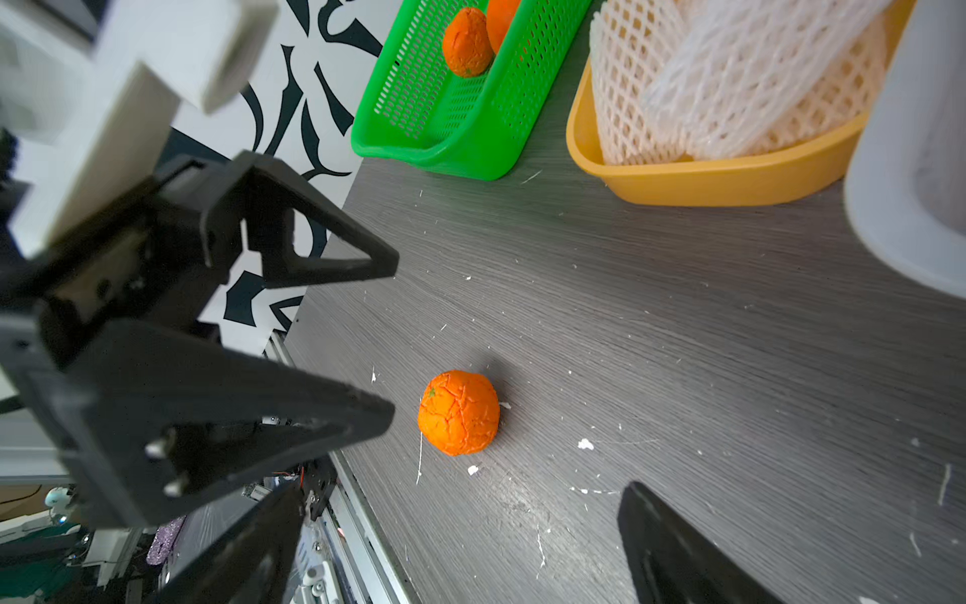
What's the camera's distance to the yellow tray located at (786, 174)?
17.2 cm
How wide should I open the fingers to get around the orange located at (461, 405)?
6.4 cm
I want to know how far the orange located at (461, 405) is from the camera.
25.7 cm
